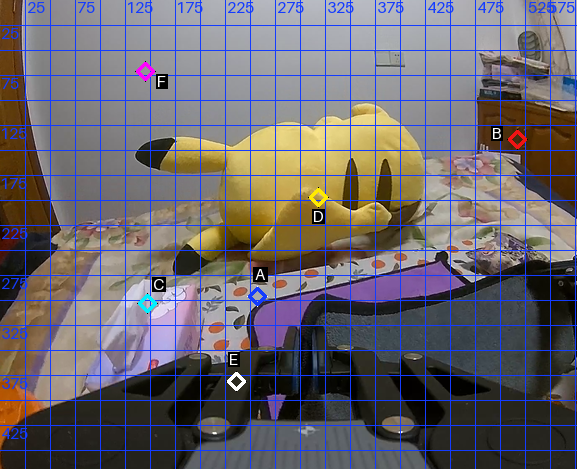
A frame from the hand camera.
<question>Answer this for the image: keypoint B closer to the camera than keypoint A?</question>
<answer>No.</answer>
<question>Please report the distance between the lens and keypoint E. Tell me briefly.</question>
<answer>0.077 metres from the camera.</answer>
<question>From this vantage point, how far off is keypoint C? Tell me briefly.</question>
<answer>Depth: 0.295 metres.</answer>
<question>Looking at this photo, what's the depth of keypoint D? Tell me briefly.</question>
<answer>Depth: 0.420 metres.</answer>
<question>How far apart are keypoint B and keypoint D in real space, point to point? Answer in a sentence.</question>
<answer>My estimate is 1.487 metres.</answer>
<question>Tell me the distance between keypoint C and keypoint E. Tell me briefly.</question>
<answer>Looks like 0.256 metres.</answer>
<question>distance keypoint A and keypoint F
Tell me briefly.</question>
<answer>Roughly 1.382 metres.</answer>
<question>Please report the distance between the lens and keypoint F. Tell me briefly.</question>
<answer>About 1.248 metres.</answer>
